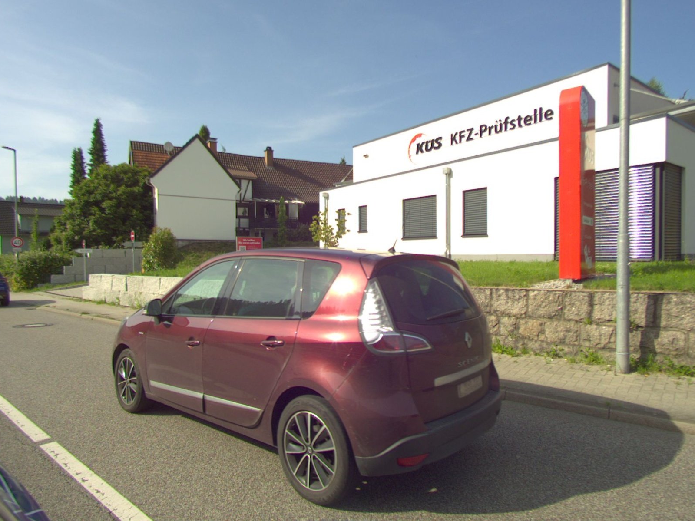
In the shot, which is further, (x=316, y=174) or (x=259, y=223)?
(x=316, y=174)

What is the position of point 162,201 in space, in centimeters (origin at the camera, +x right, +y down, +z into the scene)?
(-1294, -399, 3007)

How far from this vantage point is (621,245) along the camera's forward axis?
5.29 m

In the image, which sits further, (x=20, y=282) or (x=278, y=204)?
(x=278, y=204)

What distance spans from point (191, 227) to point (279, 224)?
6556 mm

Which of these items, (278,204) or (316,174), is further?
(316,174)

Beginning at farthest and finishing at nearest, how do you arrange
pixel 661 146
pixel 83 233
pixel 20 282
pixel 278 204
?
pixel 278 204 → pixel 83 233 → pixel 20 282 → pixel 661 146

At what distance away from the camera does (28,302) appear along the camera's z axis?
20.3 m

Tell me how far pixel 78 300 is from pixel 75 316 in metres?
7.82

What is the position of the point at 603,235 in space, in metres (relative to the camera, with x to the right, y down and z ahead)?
(6.25, -0.59, 10.67)

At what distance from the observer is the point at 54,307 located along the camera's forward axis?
17.2 m

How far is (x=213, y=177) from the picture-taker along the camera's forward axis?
1276 inches

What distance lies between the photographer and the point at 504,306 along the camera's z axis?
90.4 inches

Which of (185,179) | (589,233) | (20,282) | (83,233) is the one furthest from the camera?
(185,179)

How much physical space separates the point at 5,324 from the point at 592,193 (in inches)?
646

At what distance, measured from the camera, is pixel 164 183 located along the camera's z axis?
30.2 meters

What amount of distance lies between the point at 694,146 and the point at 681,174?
99 cm

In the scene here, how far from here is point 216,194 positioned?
32541 millimetres

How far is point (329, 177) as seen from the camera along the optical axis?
44.7 meters

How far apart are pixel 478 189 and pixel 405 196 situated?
3.13 metres

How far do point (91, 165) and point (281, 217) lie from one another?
27.3 meters

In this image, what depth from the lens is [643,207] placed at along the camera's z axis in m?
10.0

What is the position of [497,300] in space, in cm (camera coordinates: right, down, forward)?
(79, 21, 230)
